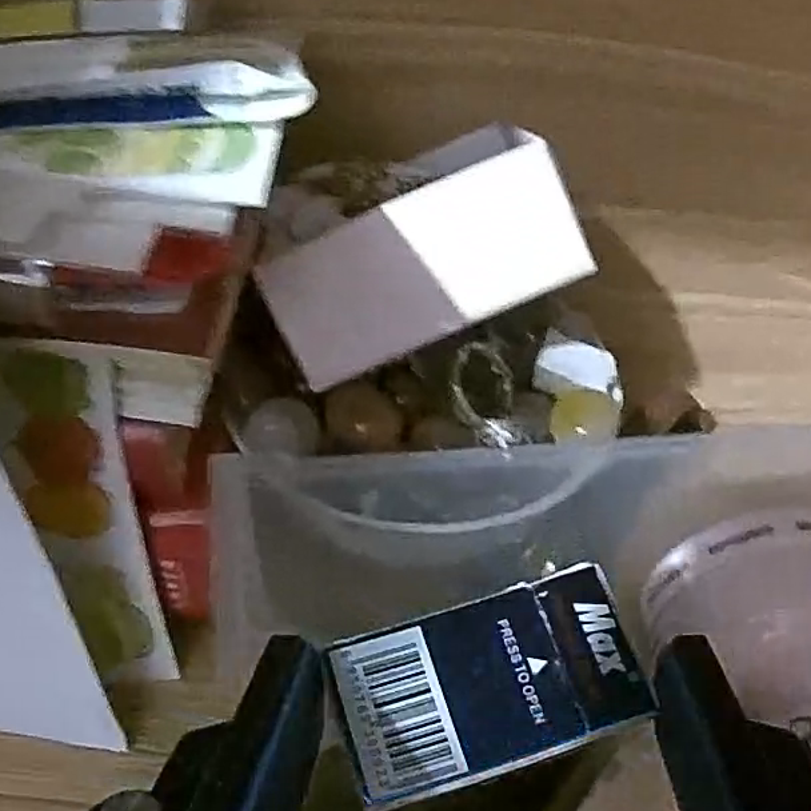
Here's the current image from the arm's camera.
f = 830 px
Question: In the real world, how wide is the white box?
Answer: Best guess: 34mm.

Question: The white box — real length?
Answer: around 71mm

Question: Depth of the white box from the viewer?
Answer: I'd estimate 176mm.

